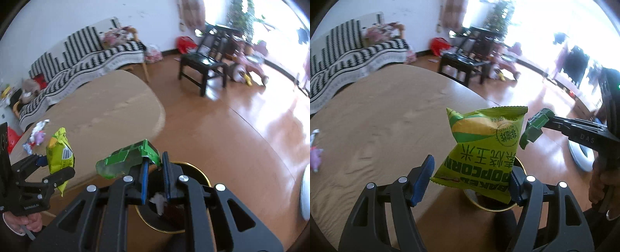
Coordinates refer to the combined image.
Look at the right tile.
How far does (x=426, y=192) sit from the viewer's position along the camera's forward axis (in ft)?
0.487

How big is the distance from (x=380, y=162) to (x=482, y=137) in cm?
18.3

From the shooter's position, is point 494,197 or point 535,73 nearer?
point 494,197

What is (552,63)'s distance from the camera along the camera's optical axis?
167.7 cm

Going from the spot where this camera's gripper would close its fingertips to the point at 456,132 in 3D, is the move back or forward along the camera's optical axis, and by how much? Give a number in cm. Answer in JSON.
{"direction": "back", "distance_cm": 3.6}

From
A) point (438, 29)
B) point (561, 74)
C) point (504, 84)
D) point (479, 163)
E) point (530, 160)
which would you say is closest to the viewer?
point (479, 163)

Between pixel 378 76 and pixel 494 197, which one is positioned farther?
pixel 378 76

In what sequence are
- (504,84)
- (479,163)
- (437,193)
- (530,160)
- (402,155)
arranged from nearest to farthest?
(479,163), (437,193), (402,155), (530,160), (504,84)

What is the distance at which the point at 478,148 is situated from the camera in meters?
0.087

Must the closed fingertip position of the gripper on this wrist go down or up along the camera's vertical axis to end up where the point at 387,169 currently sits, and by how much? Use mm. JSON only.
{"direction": "down", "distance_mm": 37}

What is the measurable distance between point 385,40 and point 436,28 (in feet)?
4.446

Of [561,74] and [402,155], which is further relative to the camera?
[561,74]

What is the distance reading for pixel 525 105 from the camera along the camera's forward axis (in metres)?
1.184

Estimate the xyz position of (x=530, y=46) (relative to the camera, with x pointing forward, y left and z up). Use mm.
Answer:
(2170, -1641, 1992)

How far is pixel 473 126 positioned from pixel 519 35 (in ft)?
10.901

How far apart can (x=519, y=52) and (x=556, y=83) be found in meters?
1.683

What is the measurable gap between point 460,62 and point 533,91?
118.2 cm

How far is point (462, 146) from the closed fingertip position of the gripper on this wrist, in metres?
0.046

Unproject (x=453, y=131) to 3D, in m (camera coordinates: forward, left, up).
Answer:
(0.097, 0.010, -0.005)

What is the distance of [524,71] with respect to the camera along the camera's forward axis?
6.987ft

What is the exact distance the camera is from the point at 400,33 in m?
0.715

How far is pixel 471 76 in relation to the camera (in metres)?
1.027

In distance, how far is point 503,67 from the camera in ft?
5.050

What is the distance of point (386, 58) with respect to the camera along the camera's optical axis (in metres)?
0.689

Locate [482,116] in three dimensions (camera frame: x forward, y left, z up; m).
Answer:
(0.101, -0.014, 0.008)

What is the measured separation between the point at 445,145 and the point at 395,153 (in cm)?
9.3

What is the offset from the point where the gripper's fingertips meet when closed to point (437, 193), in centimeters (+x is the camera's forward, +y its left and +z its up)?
(2.0, 4.1, -6.4)
